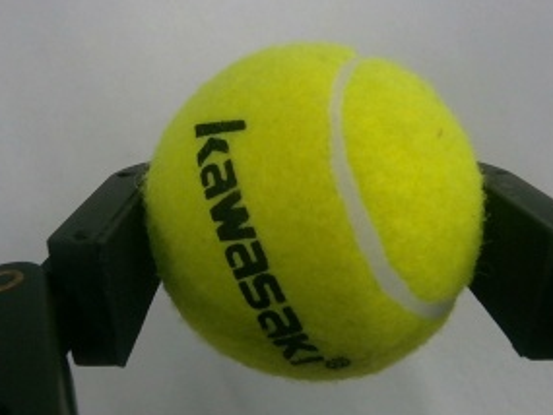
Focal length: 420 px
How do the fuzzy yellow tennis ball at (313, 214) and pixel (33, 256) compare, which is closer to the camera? the fuzzy yellow tennis ball at (313, 214)
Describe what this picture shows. A bright yellow-green Kawasaki tennis ball with a white curved seam is held between two black gripper jaws against a plain pale grey background.
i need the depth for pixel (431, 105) 0.077 m
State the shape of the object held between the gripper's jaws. It is round, like a sphere.
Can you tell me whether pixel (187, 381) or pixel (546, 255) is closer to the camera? pixel (546, 255)
